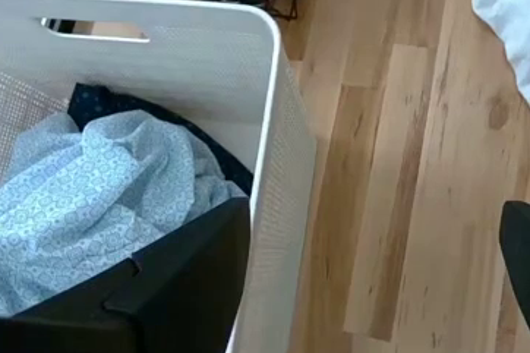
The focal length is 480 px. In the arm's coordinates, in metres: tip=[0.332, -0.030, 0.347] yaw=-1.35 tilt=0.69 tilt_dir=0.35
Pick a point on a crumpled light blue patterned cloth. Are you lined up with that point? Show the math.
Crumpled light blue patterned cloth: pixel (82, 210)
Spot straight below the gripper: (387, 291)
Error right in the image ≈ -0.178 m
Error up in the image ≈ 0.039 m
Image right, in the arm's axes = (cos(yaw), sin(yaw)) = (cos(-1.35), sin(-1.35)) = (0.219, -0.976)
Image up, in the arm's axes = (-sin(yaw), cos(yaw)) = (0.976, 0.219)
Move = error right × image right + error up × image up = -0.178 × (0.219, -0.976) + 0.039 × (0.976, 0.219) = (-0.001, 0.182) m
Target = tip + move = (0.332, -0.030) + (-0.001, 0.182) = (0.331, 0.152) m
Length of the move = √((-0.001)² + 0.182²) = 0.182 m
Lined up (within 0.02 m)? 0.182 ≥ 0.02, so no
